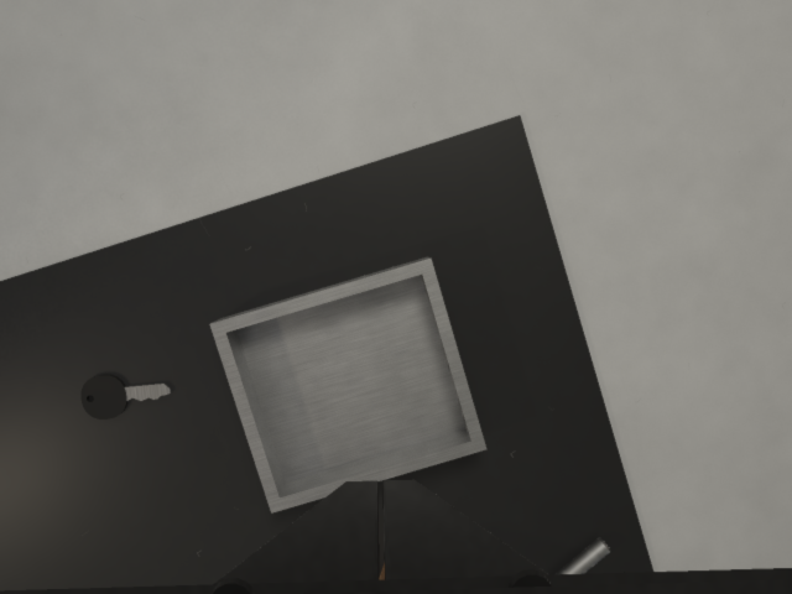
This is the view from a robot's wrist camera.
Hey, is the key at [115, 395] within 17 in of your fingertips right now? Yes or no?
yes
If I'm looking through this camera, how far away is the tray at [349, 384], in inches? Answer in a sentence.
The photo places the tray at [349, 384] at a depth of 14.2 in.
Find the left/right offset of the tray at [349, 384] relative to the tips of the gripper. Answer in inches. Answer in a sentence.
For the fingers to line up with the tray at [349, 384], the hand should shift 0.6 in to the left.
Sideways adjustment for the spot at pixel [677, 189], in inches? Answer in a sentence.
Laterally, the spot at pixel [677, 189] lies away from the gripper tips by 6.4 in to the right.
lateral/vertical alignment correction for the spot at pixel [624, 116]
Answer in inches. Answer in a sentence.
The alignment correction needed for the spot at pixel [624, 116] in the gripper's frame is 5.2 in to the right and 4.3 in up.
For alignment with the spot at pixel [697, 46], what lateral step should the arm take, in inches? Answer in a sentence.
The sideways correction needed to align the end effector with the spot at pixel [697, 46] is 6.7 in to the right.
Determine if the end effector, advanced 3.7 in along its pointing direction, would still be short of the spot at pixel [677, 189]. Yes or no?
yes
